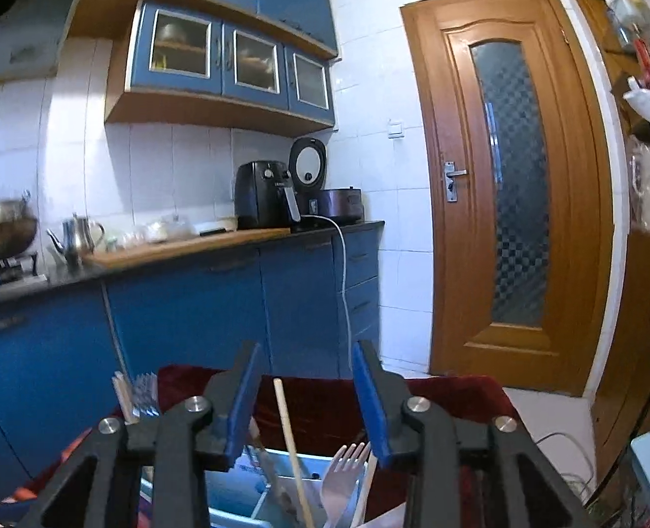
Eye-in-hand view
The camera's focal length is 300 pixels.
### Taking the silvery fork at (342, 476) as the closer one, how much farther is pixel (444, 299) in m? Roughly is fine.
1.2 m

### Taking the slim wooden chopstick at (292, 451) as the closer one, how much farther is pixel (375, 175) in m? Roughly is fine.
1.3 m

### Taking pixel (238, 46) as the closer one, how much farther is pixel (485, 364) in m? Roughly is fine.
0.3 m

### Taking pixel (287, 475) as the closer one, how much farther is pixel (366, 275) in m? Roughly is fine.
1.3 m

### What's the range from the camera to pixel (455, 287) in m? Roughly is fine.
1.3 m

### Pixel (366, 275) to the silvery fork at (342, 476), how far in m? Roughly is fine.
1.3 m

